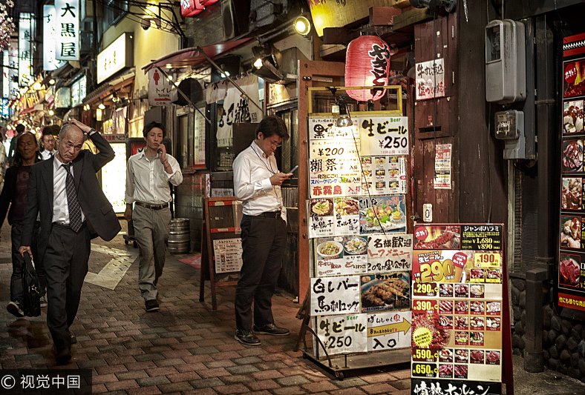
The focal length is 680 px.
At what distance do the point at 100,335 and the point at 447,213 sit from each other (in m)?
4.43

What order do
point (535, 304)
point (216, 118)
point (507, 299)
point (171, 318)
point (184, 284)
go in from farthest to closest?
point (216, 118) → point (184, 284) → point (171, 318) → point (535, 304) → point (507, 299)

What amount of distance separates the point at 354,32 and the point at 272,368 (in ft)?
17.7

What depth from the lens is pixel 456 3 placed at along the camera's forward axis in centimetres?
768

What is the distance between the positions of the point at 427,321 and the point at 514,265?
2.12 metres

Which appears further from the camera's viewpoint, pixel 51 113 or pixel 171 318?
pixel 51 113

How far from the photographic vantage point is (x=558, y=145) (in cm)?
674

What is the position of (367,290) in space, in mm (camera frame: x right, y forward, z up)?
(769, 6914, -954)

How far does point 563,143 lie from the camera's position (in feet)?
21.5

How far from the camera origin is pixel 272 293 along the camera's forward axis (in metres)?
8.24

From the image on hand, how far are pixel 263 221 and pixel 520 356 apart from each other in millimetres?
3154

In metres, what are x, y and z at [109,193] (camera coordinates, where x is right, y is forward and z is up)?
(-5.87, 21.75, 0.14)

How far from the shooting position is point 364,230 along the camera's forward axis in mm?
6930

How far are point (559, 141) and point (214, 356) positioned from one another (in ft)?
13.9

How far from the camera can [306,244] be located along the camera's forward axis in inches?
391

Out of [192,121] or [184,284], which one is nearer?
[184,284]

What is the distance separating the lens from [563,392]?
6148 mm

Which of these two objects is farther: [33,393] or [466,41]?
[466,41]

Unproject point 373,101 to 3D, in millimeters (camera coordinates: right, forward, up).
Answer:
(1020, 8578, 1222)

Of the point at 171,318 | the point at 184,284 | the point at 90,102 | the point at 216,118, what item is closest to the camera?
the point at 171,318

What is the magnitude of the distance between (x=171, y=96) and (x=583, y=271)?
12544 mm

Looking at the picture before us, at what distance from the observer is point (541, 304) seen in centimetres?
680

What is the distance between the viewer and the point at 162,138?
9.72 m
